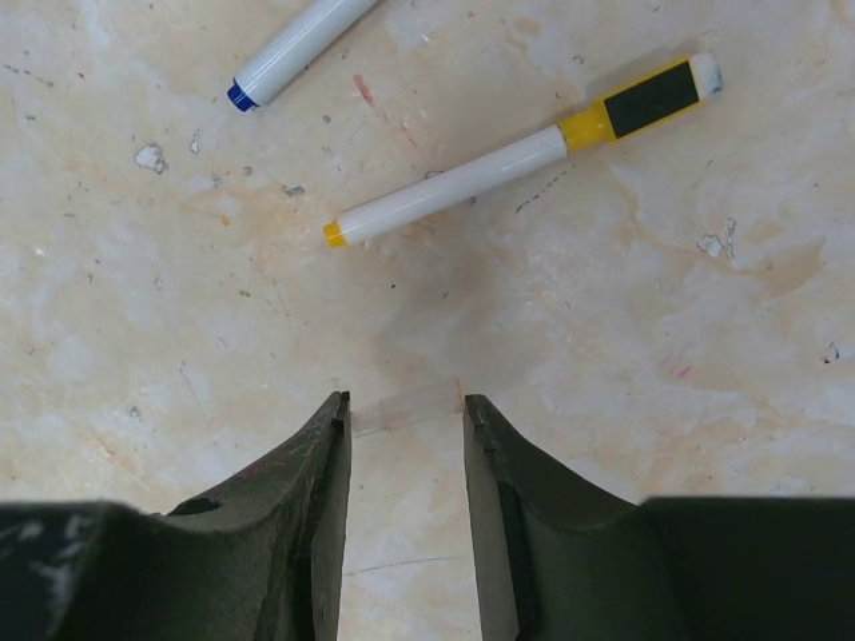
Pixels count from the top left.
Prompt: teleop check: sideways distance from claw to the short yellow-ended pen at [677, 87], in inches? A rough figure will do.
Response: Probably 3in right.

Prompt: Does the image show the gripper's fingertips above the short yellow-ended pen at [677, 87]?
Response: No.

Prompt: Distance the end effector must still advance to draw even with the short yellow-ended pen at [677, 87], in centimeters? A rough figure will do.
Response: About 5cm.

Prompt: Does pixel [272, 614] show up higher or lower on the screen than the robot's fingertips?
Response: In the photo, pixel [272, 614] appears lower than the robot's fingertips.

